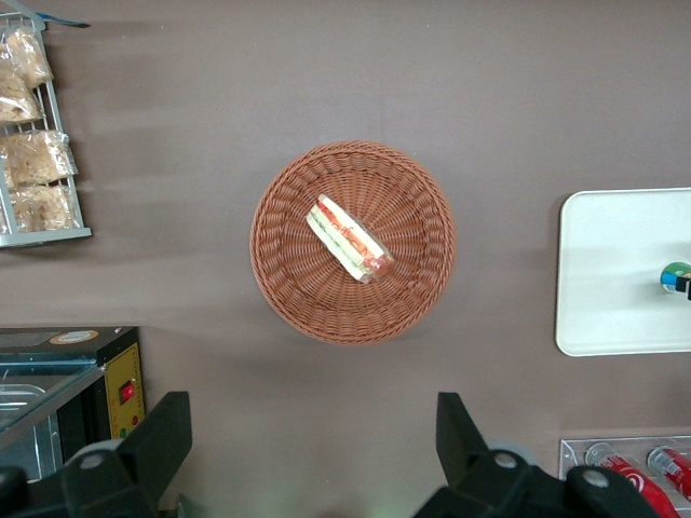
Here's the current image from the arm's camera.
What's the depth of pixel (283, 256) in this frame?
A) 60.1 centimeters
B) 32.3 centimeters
A
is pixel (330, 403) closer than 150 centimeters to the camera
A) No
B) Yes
B
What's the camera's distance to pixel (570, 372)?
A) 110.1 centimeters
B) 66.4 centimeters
B
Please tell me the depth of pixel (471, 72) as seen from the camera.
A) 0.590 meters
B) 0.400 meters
A
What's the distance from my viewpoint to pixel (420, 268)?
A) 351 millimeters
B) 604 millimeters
B
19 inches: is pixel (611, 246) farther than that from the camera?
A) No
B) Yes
B
